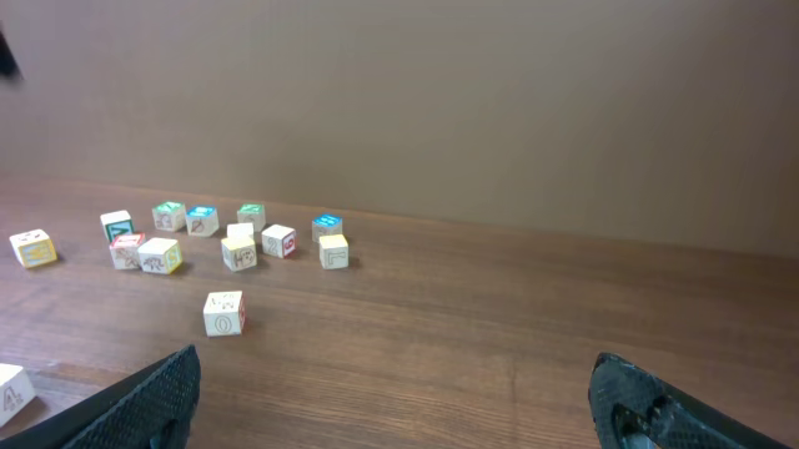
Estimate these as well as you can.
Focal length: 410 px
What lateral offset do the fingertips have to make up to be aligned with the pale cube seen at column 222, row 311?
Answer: 0.155m to the left.
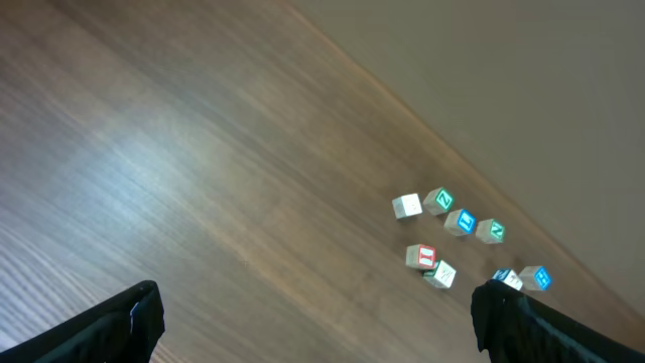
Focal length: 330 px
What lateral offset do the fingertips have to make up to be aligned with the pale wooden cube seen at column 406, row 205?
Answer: 0.123m to the right.
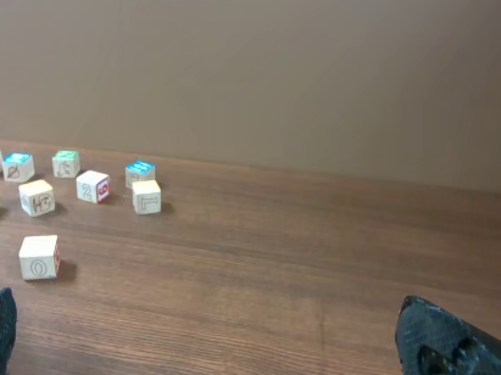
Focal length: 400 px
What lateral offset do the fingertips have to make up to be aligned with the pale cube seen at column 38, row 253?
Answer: 0.155m to the left.
